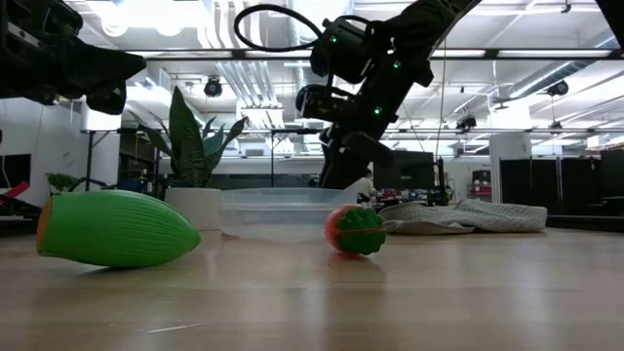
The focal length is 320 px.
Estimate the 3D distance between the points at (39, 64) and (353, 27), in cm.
35.8
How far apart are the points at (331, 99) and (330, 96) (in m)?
0.005
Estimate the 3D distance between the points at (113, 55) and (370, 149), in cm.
31.1
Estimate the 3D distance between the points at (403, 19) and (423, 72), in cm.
6.7
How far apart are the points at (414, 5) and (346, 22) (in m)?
0.086
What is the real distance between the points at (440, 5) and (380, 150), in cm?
20.8
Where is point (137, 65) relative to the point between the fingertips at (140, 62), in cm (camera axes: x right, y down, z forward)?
-0.1, 0.5, -0.5
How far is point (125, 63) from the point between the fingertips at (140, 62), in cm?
1.7
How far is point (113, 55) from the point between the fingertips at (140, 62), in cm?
2.8
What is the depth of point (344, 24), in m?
0.421
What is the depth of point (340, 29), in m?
0.408
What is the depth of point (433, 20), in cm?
37.7
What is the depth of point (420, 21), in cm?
37.4
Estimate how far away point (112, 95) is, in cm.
45.8
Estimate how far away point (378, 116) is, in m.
0.392
